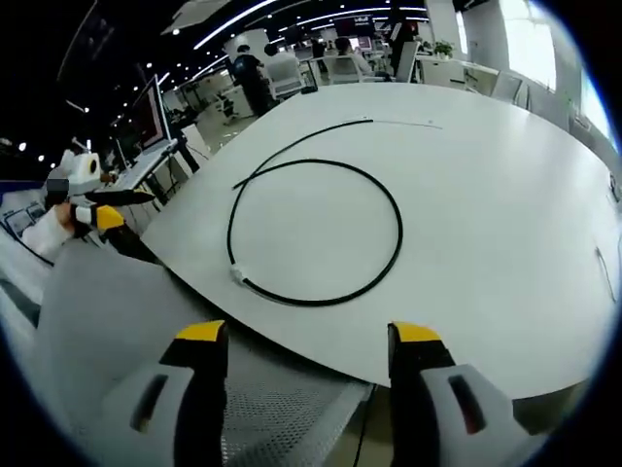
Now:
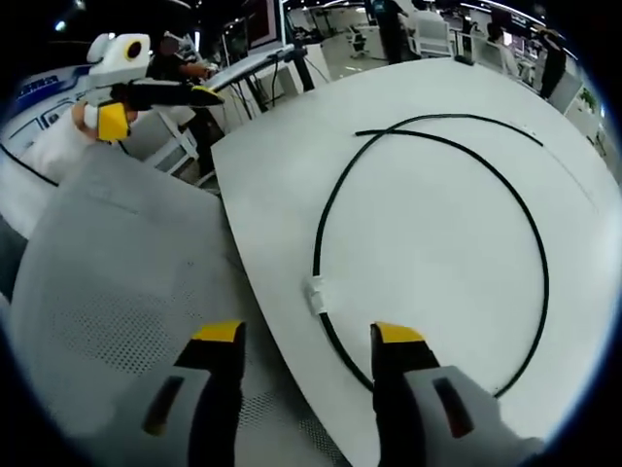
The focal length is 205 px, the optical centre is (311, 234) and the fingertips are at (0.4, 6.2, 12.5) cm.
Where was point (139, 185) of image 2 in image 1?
[109, 263]
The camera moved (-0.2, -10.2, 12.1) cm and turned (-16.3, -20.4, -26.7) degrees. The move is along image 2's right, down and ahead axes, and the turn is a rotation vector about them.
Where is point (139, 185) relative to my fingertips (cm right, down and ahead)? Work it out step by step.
Match in image 1: (109, 263)
Lens distortion: too large to triangulate
Depth ≈ 18.6 cm
Right of the camera ≈ -21.9 cm
Down from the camera ≈ -6.3 cm
Offset = (right, down, depth) - fingertips = (-21.9, -6.3, 18.6) - (0.4, 6.2, 12.5) = (-22.3, -12.5, 6.1) cm
Would closing now pinch that exact spot? no
